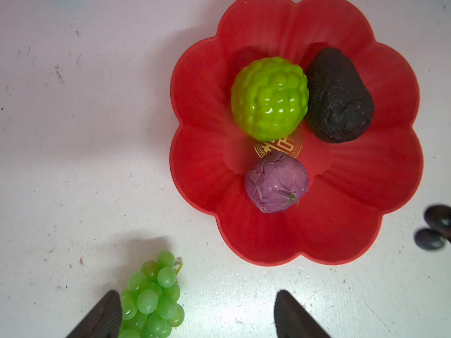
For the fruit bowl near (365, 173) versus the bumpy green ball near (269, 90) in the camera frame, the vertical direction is down.
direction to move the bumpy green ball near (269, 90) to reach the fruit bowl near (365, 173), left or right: right
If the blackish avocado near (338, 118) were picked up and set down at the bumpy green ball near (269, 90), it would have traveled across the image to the left.
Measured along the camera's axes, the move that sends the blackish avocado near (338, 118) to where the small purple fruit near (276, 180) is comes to 6.5 cm left, 5.7 cm down and 1.0 cm back.
